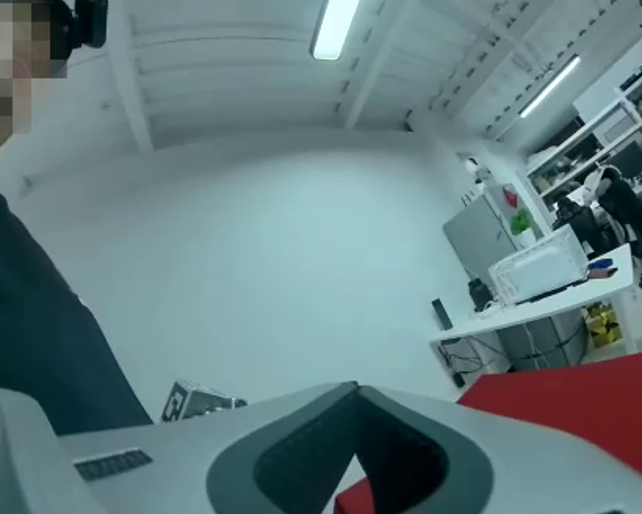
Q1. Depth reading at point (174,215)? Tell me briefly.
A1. From where the picture was taken, point (174,215) is about 4.8 feet away.

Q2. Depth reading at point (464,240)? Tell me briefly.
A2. From where the picture was taken, point (464,240) is about 5.7 feet away.

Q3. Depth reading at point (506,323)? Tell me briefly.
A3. From where the picture was taken, point (506,323) is about 3.0 feet away.

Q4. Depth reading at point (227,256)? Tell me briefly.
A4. From where the picture was taken, point (227,256) is about 4.7 feet away.

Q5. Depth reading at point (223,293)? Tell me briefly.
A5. From where the picture was taken, point (223,293) is about 4.4 feet away.

